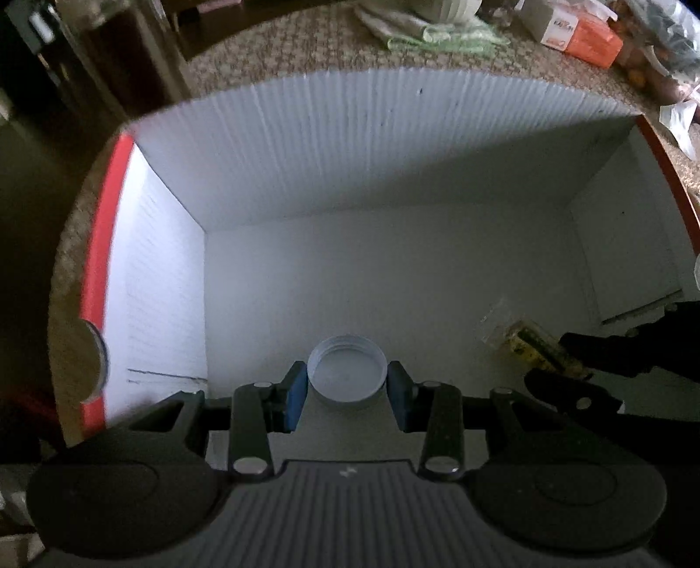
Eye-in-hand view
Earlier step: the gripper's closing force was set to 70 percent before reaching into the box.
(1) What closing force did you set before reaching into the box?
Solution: The closing force was set to 70 percent.
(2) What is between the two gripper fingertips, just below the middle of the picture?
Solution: It is a round, whitish plastic cap.
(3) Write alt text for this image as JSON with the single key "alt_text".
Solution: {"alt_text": "A black gripper holds a round white cap inside an open white cardboard box, with a small clear and yellow packet to the right."}
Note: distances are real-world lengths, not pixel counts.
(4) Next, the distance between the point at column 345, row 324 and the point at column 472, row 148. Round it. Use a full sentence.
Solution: The point at column 345, row 324 and the point at column 472, row 148 sit about 12 cm from each other.
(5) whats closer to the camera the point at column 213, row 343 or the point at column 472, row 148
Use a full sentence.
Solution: Between the point at column 213, row 343 and the point at column 472, row 148, the lens is nearest to the point at column 472, row 148.
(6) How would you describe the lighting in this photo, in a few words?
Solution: Dim, with soft shadows
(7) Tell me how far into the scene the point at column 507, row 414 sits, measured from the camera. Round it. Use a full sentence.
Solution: The range from the camera to the point at column 507, row 414 is 8 cm.
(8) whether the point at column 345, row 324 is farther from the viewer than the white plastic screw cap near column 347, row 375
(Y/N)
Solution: Y
